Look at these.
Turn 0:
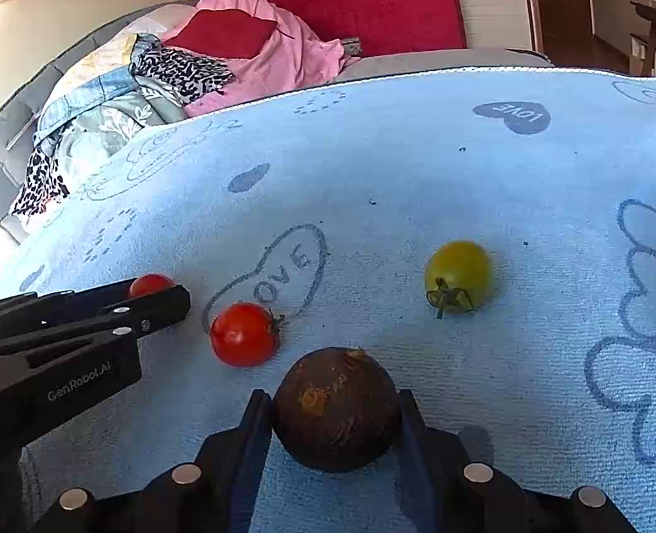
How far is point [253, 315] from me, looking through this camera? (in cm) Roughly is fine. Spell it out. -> fifteen centimetres
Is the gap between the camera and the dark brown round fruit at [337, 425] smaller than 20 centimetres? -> yes
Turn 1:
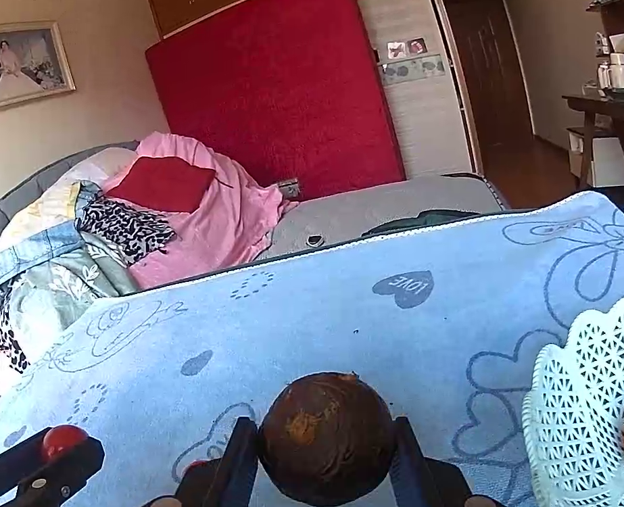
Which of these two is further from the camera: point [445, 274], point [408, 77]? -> point [408, 77]
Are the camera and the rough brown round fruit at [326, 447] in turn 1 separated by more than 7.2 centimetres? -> yes
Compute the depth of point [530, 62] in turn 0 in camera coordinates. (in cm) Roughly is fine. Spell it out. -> one hundred forty-five centimetres
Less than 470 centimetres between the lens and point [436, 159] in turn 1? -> yes
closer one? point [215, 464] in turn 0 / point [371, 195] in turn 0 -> point [215, 464] in turn 0
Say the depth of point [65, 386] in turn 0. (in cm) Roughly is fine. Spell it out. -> nine centimetres
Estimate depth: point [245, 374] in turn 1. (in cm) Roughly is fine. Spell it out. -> thirty-four centimetres
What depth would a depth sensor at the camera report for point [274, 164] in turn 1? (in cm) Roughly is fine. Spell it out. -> three hundred eighteen centimetres
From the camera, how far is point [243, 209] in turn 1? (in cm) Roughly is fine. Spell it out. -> two hundred centimetres
